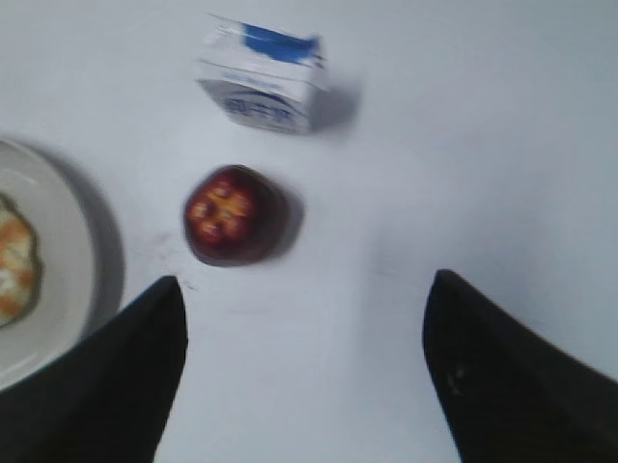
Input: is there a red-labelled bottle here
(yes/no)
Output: No
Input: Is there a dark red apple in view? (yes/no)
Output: Yes
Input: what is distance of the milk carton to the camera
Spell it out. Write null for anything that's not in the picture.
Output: Twenty-six centimetres
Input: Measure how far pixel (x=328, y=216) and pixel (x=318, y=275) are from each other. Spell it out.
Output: Four centimetres
